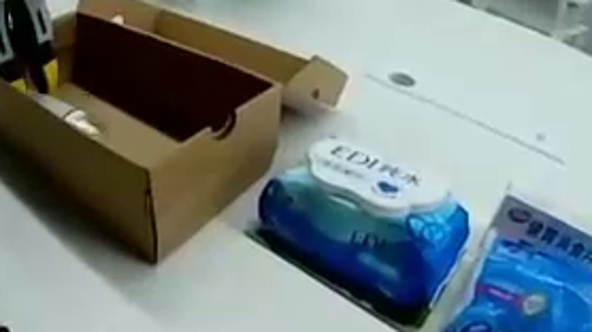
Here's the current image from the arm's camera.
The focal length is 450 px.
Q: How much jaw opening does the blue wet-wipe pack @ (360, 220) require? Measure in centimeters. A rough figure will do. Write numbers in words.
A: Ten centimetres.
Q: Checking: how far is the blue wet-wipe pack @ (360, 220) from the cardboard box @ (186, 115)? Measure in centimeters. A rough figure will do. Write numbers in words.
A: Twenty-two centimetres.
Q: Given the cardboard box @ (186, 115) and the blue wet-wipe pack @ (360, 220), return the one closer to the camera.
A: The blue wet-wipe pack.
